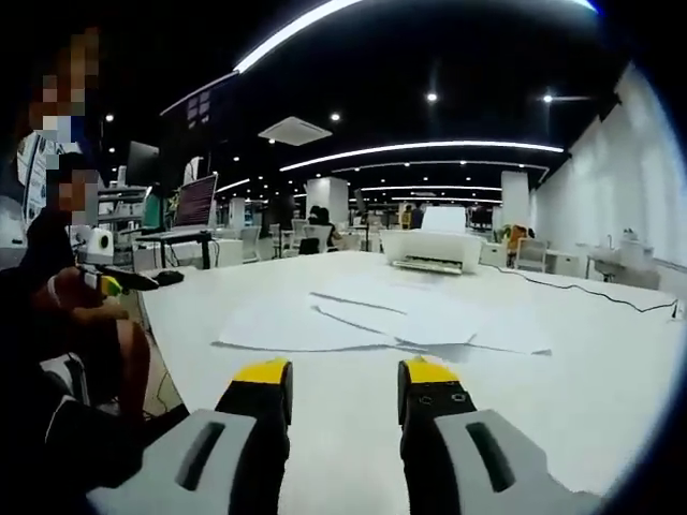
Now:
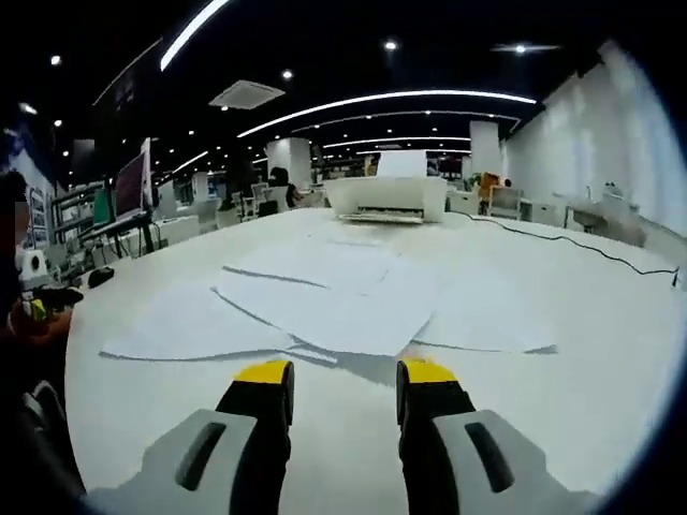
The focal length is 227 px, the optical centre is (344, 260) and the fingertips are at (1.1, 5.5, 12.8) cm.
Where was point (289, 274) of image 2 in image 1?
[373, 302]
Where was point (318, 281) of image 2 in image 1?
[397, 309]
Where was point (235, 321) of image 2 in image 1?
[349, 329]
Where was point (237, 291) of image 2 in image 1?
[337, 310]
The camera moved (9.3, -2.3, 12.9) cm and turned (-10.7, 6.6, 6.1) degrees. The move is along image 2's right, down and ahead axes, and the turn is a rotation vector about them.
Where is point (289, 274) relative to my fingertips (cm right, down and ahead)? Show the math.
In image 1: (373, 302)
Lens distortion: small
Corrected for the turn = (373, 302) rotated by (10.7, -6.6, -6.1) degrees = (348, 257)
Disparity in x = 348 - 289 = 59 px
Pixels from centre = 348 - 344 = 4 px
Depth = (focal length * move right - pixels from centre * move ahead) / disparity = (227 * 9.3 - 4 * 12.9) / 59 = (2111.1 - 51.6) / 59 = 2059.5 / 59 = 34.9 cm
Right of the camera: about -8.7 cm
Down from the camera: about 2.2 cm
From the fingertips = (right, down, depth) - fingertips = (-8.7, 2.2, 34.9) - (1.1, 5.5, 12.8) = (-9.8, -3.3, 22.1) cm
Between the fingers? no
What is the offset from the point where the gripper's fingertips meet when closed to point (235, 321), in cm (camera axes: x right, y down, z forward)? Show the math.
In image 1: (349, 329)
Lens distortion: too large to triangulate
Depth: about 22.2 cm
Right of the camera: about -11.9 cm
Down from the camera: about 6.7 cm
From the fingertips = (right, down, depth) - fingertips = (-11.9, 6.7, 22.2) - (1.1, 5.5, 12.8) = (-13.0, 1.2, 9.4) cm
Between the fingers? no
